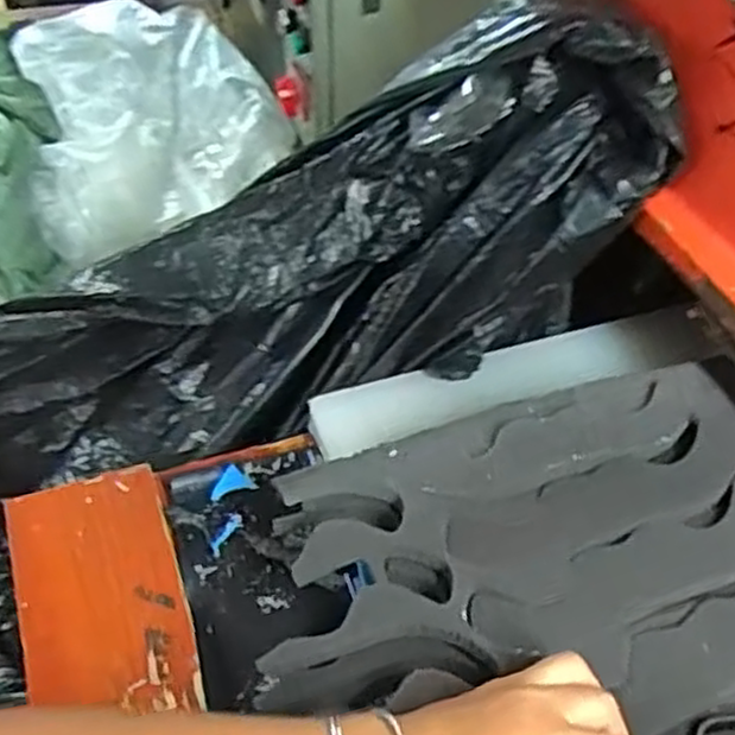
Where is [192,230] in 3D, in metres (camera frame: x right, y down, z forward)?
(-0.140, -0.108, 0.705)

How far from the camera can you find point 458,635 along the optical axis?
0.488 metres

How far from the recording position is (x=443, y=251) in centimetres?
67.8

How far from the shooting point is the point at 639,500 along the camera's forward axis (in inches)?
21.07

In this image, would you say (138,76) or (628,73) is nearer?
(628,73)

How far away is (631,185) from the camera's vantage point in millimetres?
620

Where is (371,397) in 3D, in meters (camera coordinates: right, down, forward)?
(0.003, 0.025, 0.699)

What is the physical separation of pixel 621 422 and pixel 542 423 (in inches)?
2.04

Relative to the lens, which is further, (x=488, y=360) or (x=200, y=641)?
(x=488, y=360)

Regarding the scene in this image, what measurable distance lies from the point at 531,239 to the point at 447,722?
1.217 feet

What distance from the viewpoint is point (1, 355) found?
2.762 feet

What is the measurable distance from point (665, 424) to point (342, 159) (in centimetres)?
30.2

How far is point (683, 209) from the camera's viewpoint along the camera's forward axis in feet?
2.094

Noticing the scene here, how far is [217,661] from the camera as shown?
0.563 meters

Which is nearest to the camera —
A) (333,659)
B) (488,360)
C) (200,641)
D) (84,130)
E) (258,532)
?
(333,659)

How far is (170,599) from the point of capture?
578 mm

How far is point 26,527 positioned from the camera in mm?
610

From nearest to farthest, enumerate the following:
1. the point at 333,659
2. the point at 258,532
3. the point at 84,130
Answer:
1. the point at 333,659
2. the point at 258,532
3. the point at 84,130

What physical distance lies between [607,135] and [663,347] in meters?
0.192

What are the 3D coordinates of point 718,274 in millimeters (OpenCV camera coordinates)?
(238, -61, 602)

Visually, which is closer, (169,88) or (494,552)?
(494,552)

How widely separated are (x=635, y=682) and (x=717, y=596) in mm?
75

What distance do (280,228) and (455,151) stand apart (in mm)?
143
